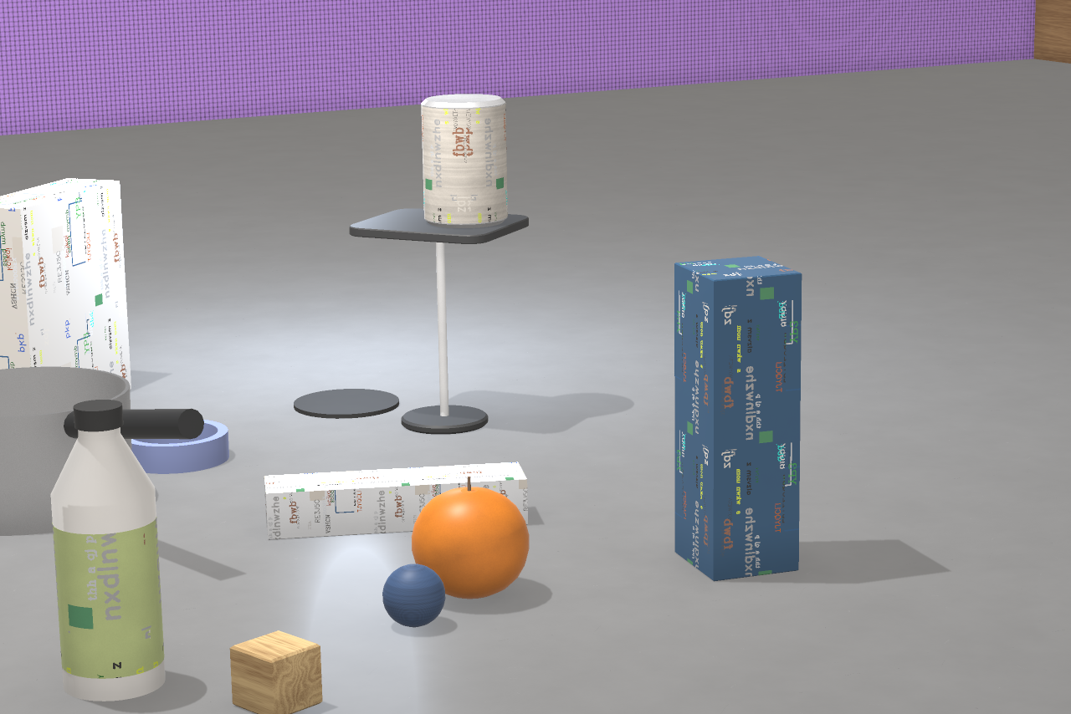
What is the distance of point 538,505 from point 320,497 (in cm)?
18.6

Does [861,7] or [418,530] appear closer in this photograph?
[418,530]

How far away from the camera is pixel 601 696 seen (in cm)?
144.5

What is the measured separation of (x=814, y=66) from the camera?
488.4 centimetres

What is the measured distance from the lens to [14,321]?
2080 mm

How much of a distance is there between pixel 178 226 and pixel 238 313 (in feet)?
1.979

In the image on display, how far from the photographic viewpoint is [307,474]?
180.9cm

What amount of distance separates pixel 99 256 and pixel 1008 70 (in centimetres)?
312.0

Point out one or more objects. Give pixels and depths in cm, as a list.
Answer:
- can (464,160): 200.7 cm
- cube (276,674): 140.8 cm

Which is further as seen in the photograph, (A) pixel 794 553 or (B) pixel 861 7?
(B) pixel 861 7

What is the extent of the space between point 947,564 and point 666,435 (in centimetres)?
41.8

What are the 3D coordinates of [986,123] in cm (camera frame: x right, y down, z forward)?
(79.6, -41.2, 408.4)

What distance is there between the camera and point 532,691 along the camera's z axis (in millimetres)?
1455

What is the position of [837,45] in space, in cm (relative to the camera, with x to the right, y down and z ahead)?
(63.8, -65.9, 489.9)

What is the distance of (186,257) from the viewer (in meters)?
2.939

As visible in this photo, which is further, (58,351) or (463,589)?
(58,351)

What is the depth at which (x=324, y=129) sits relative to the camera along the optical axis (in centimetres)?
414.9

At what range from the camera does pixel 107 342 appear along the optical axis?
2204mm
